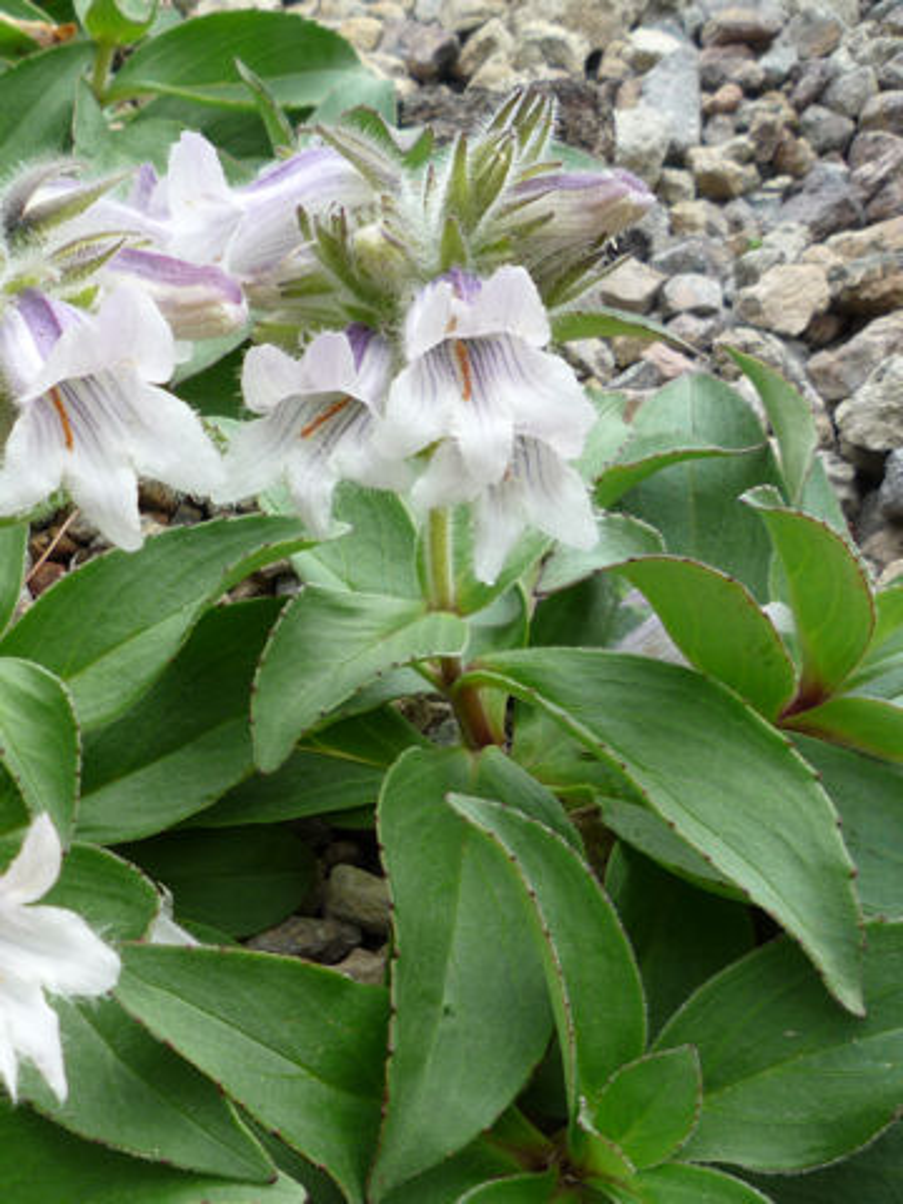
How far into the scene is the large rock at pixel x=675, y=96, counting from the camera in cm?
64.8 centimetres
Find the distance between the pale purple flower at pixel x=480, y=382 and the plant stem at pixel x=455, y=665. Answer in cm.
6.6 centimetres
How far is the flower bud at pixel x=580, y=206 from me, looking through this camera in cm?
30.5 centimetres
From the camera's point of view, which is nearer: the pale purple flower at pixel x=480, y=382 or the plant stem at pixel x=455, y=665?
the pale purple flower
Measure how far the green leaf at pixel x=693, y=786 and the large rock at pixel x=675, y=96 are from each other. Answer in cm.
38.1 centimetres
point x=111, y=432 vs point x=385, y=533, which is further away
point x=385, y=533
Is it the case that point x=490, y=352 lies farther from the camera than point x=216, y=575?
no
